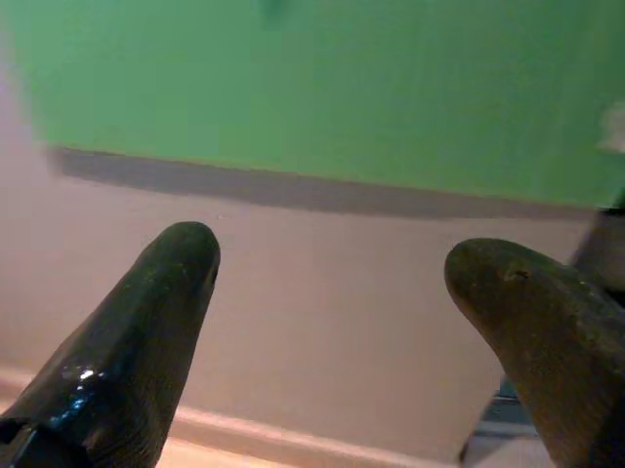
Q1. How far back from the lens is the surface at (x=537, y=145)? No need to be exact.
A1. 302 millimeters.

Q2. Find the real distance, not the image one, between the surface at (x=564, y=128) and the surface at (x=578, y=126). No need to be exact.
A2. 9 millimeters.

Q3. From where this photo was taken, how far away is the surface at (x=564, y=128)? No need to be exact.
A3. 290 millimeters.

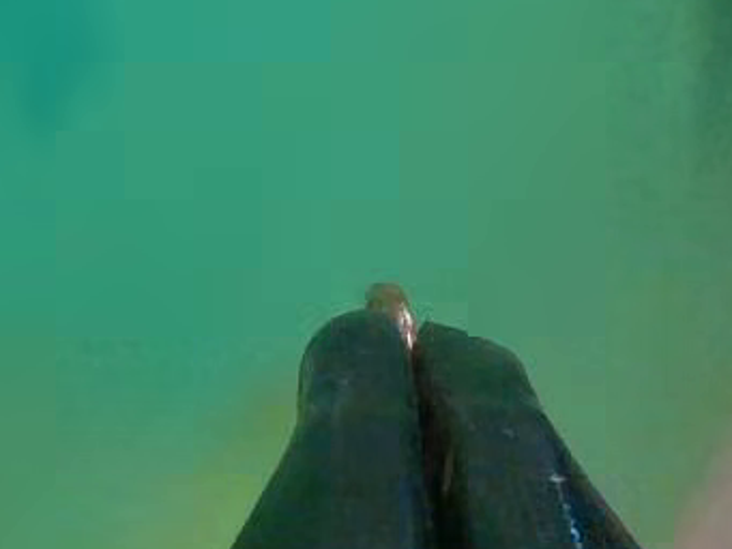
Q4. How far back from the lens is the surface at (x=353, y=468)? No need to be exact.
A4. 68 millimeters.

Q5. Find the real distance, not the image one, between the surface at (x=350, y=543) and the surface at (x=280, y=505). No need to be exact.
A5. 7 millimeters.

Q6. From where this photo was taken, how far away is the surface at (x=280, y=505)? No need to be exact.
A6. 67 millimeters.

